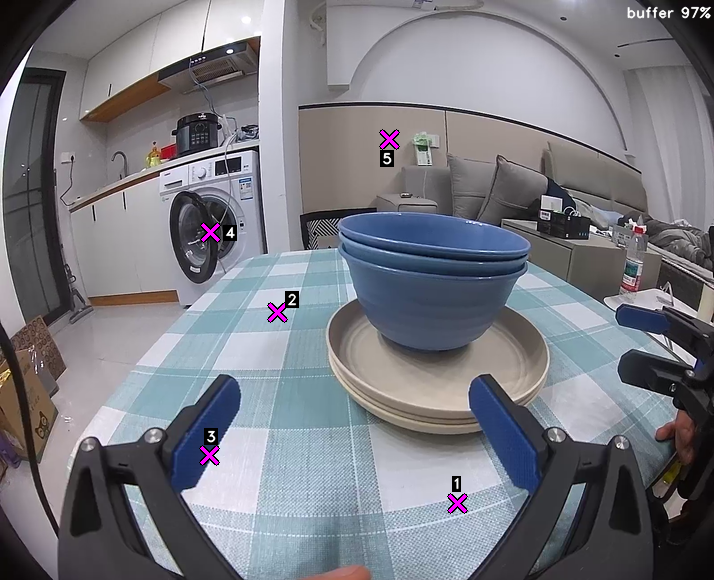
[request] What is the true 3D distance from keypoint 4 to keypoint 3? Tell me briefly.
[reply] Around 1215 millimeters, point to point.
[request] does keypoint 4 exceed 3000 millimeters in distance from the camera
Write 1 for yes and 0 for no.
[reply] 0
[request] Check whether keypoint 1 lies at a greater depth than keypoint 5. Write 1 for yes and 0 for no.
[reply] 0
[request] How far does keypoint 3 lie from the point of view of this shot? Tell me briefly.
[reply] I'd say 76 millimeters.
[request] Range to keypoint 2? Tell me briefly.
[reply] 369 millimeters from the camera.
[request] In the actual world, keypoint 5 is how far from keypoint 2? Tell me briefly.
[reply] I get 1745 millimeters.
